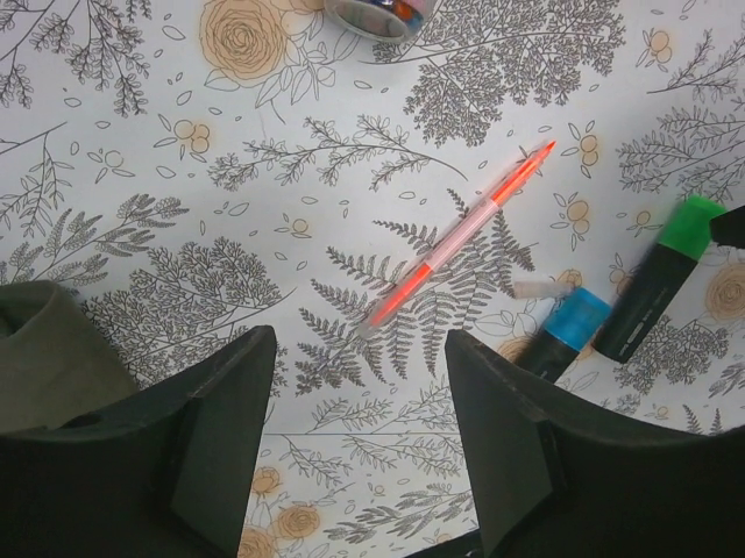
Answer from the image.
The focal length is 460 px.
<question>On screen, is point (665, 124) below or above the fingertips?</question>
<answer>above</answer>
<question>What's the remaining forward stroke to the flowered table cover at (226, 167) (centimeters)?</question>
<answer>10.7cm</answer>
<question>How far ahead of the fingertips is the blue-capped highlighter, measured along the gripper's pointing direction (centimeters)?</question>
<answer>6.7cm</answer>
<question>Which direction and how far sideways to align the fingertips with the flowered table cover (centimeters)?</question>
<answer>6.7cm left</answer>
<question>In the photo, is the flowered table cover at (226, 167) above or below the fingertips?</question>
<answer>above</answer>
